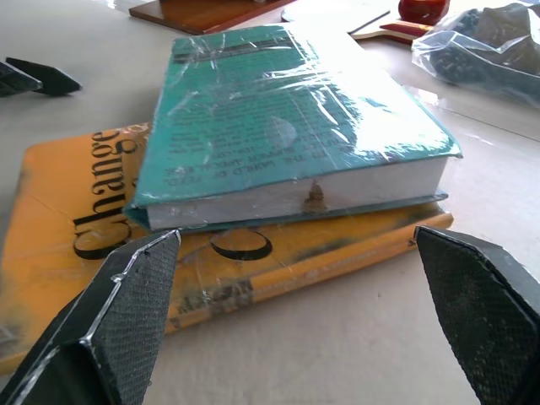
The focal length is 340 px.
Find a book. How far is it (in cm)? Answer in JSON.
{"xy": [280, 126], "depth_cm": 18.2}
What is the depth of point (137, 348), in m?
0.069
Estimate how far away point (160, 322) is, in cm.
8.4
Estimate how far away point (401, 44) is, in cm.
38.3
